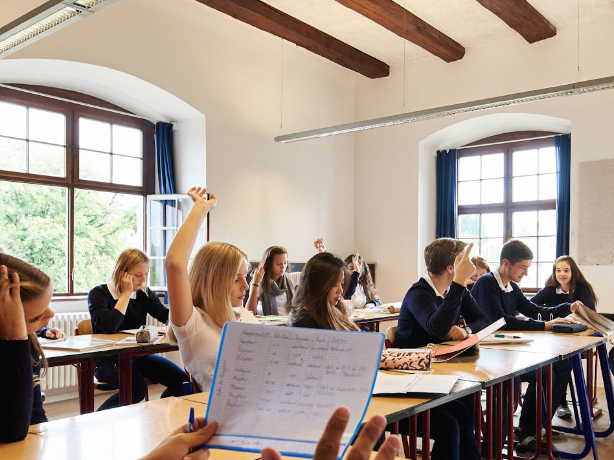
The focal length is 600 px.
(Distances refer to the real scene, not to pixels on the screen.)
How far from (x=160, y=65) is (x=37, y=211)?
1.92m

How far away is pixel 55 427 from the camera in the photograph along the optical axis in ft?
5.94

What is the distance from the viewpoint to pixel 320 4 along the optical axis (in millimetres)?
6654

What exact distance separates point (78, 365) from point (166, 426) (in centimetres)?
262

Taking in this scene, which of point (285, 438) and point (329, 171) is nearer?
point (285, 438)

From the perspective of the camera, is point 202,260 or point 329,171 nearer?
point 202,260

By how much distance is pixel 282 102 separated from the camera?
7.77 meters

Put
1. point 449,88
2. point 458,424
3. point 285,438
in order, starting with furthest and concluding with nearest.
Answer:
point 449,88 → point 458,424 → point 285,438

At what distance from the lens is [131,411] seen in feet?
6.50

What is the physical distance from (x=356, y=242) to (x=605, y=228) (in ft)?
11.4

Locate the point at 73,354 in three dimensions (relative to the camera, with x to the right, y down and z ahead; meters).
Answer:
(-1.29, 0.72, 3.57)

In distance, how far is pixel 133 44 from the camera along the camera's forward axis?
21.2 feet

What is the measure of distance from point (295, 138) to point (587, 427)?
4.93m

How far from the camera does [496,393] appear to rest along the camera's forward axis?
291 cm

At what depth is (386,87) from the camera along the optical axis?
8.32 m

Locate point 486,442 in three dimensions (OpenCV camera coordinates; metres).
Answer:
(1.12, 1.33, 3.49)

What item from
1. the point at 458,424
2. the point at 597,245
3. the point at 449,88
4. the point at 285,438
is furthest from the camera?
the point at 449,88

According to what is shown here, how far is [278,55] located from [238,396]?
7117 mm

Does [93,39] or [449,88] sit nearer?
[93,39]

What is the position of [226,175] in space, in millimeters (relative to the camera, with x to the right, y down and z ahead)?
(-860, -586, 7140)

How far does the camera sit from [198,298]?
2.93 metres

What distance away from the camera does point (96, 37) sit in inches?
244

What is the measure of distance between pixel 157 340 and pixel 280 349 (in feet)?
10.6
